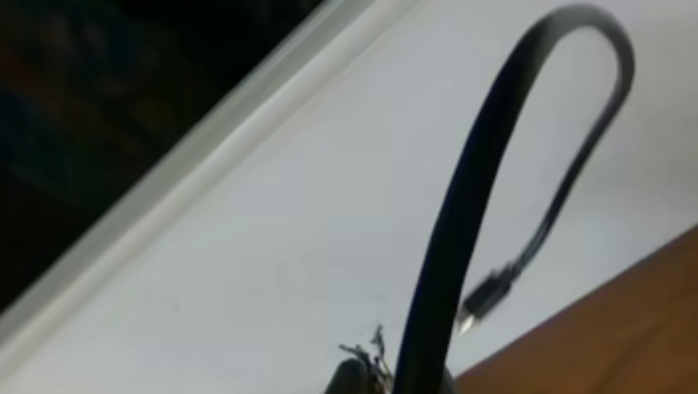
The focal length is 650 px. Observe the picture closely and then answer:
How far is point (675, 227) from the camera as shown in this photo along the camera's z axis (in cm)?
57.9

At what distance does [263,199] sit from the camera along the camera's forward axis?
0.507 metres

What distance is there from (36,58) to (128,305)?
4.623 feet

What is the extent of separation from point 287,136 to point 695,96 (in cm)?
31.8

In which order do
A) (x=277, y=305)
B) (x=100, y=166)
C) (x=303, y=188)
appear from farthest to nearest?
(x=100, y=166) → (x=277, y=305) → (x=303, y=188)

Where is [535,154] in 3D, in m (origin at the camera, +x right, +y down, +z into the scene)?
(0.150, -0.034, 0.507)

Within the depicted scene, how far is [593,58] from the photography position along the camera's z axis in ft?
1.505

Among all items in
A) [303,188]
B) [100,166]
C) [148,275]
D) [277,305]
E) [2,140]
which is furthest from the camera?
[100,166]

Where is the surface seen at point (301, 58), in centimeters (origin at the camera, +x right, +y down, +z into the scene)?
(-3.3, -9.7, 45.4)

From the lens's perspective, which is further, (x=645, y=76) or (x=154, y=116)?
(x=154, y=116)

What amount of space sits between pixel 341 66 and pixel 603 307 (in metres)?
0.358

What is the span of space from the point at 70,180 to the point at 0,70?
32.2 cm

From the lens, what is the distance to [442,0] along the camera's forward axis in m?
0.421

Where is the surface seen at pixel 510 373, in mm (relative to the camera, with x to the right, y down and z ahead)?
(164, 178, 648)

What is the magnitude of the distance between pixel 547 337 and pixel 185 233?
0.366 metres

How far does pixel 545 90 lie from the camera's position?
18.55 inches

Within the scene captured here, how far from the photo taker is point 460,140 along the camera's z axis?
1.604ft

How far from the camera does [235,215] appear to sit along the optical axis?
0.514 meters

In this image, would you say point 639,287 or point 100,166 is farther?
point 100,166

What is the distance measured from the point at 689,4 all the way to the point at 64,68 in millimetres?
1714

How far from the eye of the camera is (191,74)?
7.422ft

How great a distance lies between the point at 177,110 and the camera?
82.71 inches

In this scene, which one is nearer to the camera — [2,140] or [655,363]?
[655,363]
